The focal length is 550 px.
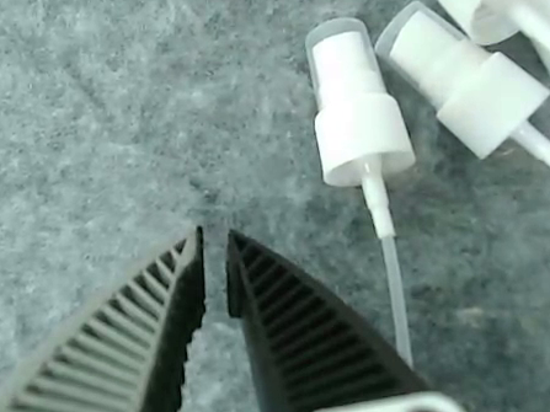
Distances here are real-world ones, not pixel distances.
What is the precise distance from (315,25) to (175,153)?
52 mm

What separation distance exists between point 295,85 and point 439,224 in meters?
0.05

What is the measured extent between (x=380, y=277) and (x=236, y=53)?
0.07m

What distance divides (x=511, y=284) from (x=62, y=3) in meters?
0.14

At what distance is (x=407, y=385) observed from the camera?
87 millimetres

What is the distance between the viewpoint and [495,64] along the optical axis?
12.3cm

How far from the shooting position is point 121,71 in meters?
0.16

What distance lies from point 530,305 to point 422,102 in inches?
2.23

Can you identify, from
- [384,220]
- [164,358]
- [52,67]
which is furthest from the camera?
[52,67]

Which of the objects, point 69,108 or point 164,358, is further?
point 69,108

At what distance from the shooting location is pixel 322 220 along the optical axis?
0.14m

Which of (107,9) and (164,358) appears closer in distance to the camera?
(164,358)

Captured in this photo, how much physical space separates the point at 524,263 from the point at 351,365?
0.222ft

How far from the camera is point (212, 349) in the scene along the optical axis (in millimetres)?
140

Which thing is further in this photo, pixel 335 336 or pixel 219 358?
pixel 219 358

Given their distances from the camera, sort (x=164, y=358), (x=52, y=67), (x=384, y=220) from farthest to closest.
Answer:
(x=52, y=67), (x=384, y=220), (x=164, y=358)

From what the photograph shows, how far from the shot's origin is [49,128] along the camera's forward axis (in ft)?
0.51

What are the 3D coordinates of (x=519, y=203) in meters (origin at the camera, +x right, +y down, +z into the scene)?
(0.061, -0.001, 0.139)

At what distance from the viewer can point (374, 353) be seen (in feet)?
0.31

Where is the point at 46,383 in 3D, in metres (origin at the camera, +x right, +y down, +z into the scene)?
(-0.036, 0.028, 0.087)

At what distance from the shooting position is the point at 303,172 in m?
0.15

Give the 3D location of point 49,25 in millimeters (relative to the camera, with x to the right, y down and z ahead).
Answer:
(-66, -53, 160)

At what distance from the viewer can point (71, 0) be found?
0.527 feet
